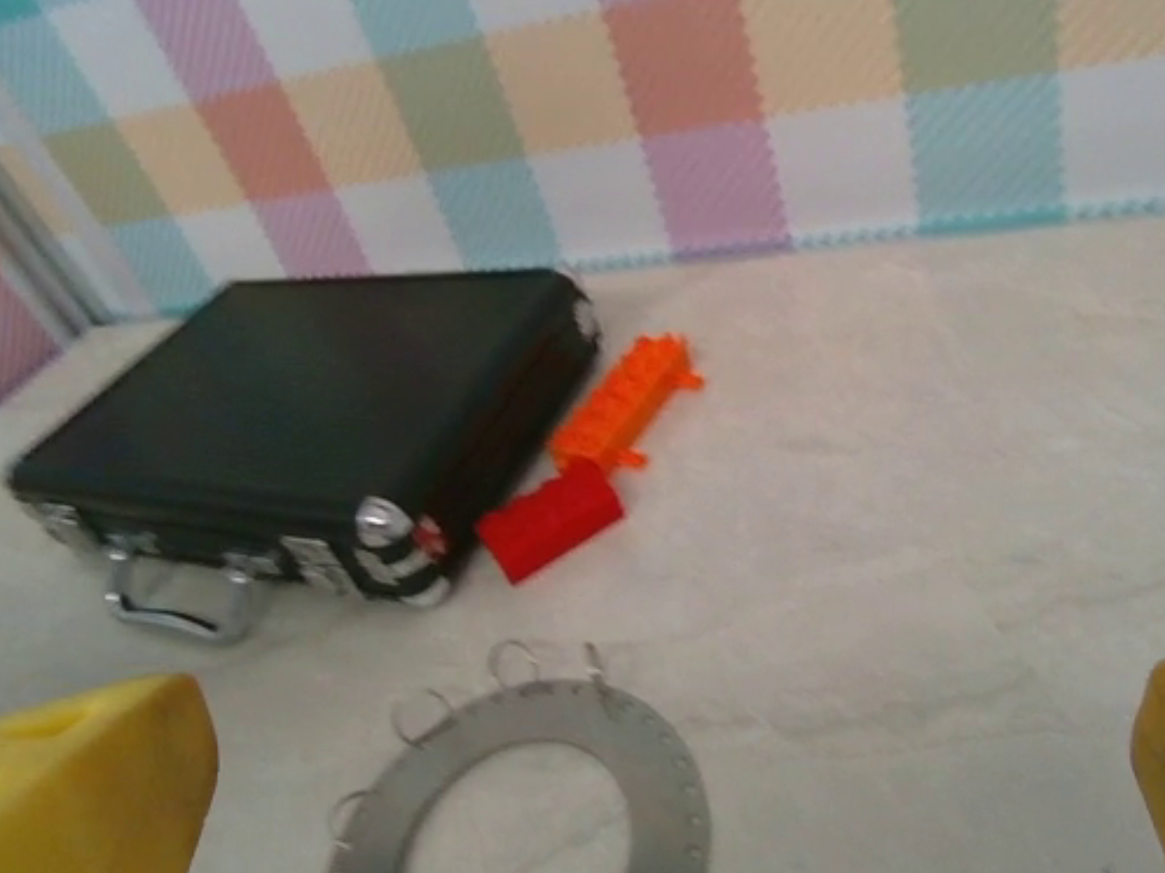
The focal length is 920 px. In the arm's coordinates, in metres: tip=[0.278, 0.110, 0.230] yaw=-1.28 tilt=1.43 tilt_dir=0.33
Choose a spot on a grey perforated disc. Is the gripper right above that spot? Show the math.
Grey perforated disc: pixel (597, 719)
Where the gripper would land: below the picture
Error right in the picture ~ -0.087 m
Error up in the picture ~ 0.162 m
Picture right, in the arm's axes = (cos(yaw), sin(yaw)) = (cos(-1.28), sin(-1.28)) = (0.287, -0.958)
Picture up, in the arm's axes = (-sin(yaw), cos(yaw)) = (0.958, 0.287)
Move = error right * picture right + error up * picture up = -0.087 * (0.287, -0.958) + 0.162 * (0.958, 0.287) = (0.130, 0.130) m
Target = tip + move = (0.278, 0.110) + (0.130, 0.130) = (0.408, 0.240) m
Length of the move = sqrt(0.130**2 + 0.130**2) = 0.184 m
Lined up (within 0.02 m)? 0.184 >= 0.02, so no
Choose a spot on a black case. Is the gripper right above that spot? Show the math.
Black case: pixel (321, 434)
Where the gripper would land: below the picture
Error right in the picture ~ -0.218 m
Error up in the picture ~ 0.302 m
Picture right, in the arm's axes = (cos(yaw), sin(yaw)) = (cos(-1.28), sin(-1.28)) = (0.287, -0.958)
Picture up, in the arm's axes = (-sin(yaw), cos(yaw)) = (0.958, 0.287)
Move = error right * picture right + error up * picture up = -0.218 * (0.287, -0.958) + 0.302 * (0.958, 0.287) = (0.227, 0.296) m
Target = tip + move = (0.278, 0.110) + (0.227, 0.296) = (0.505, 0.406) m
Length of the move = sqrt(0.227**2 + 0.296**2) = 0.373 m
Lined up (within 0.02 m)? 0.373 >= 0.02, so no
